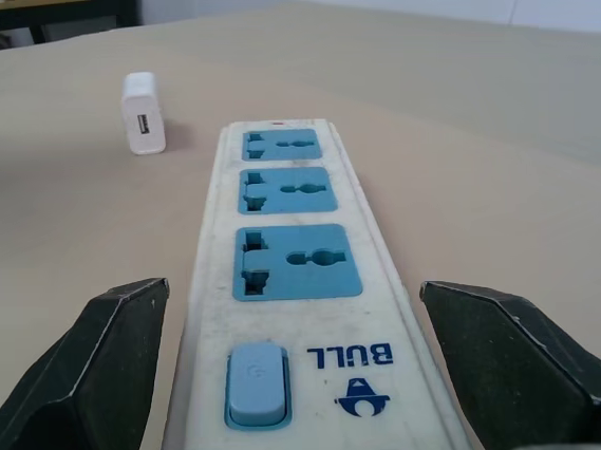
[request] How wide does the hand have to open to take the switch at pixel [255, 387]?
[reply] ~11 millimetres
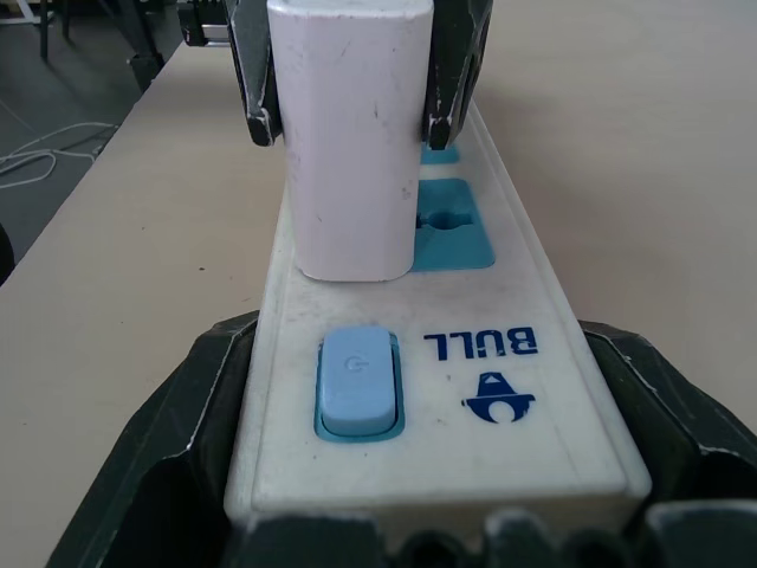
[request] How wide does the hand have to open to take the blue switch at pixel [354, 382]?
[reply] ~12 millimetres
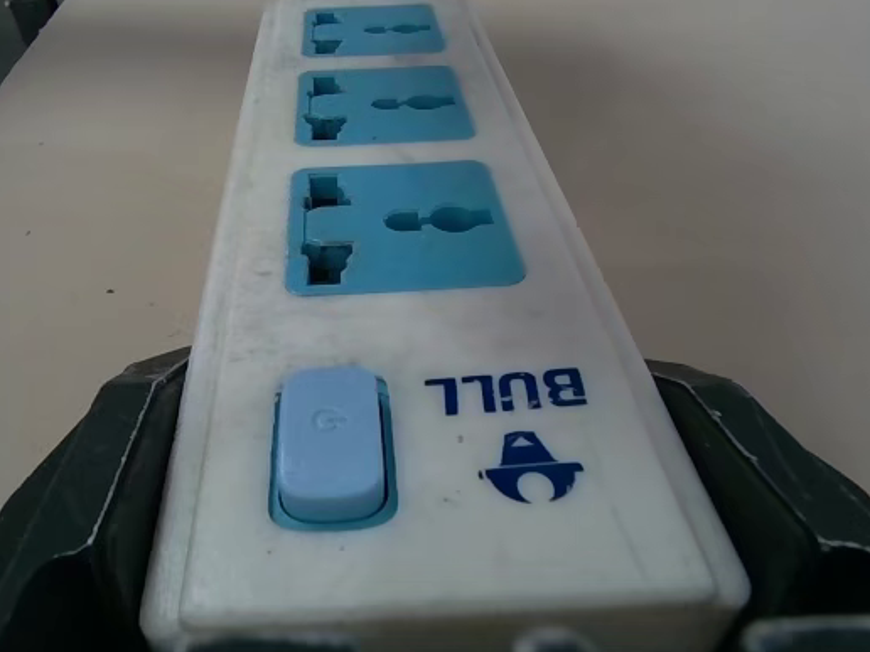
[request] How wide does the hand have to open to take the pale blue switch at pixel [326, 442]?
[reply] ~10 millimetres
